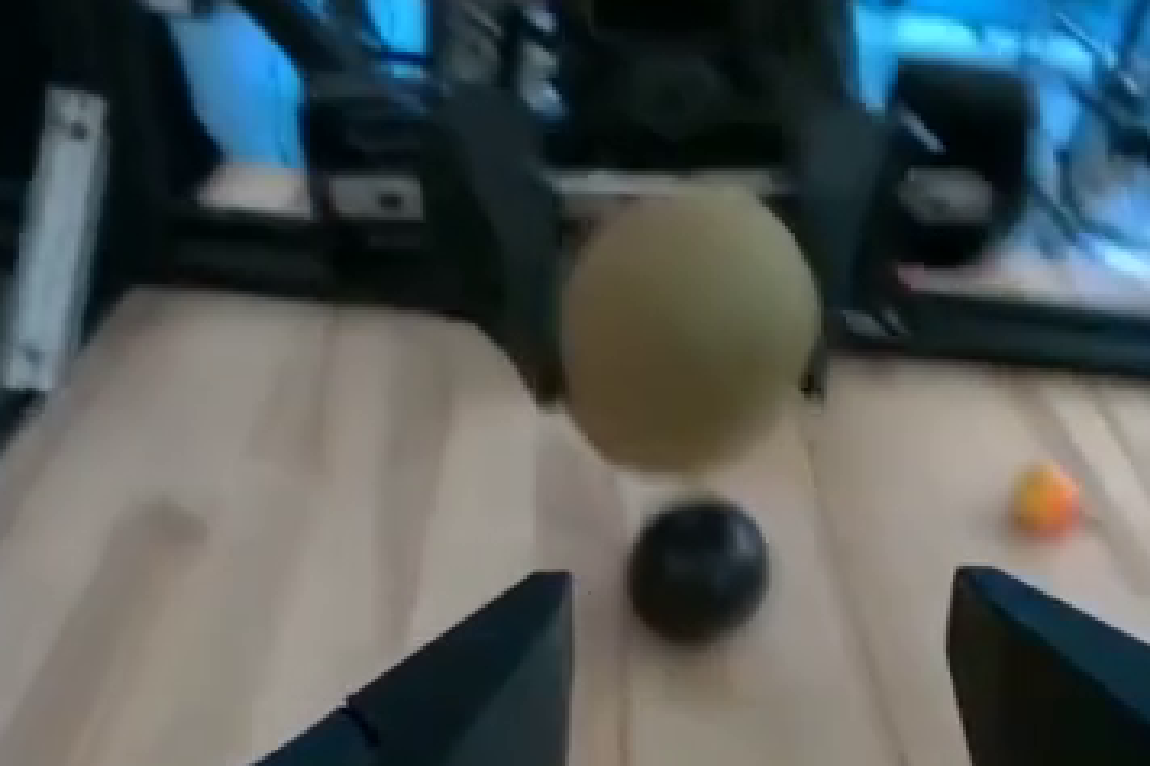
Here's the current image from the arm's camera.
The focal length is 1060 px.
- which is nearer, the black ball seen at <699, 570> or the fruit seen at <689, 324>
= fruit
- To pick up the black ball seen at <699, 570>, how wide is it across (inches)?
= 2.2
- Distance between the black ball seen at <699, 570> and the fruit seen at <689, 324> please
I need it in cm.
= 23.1
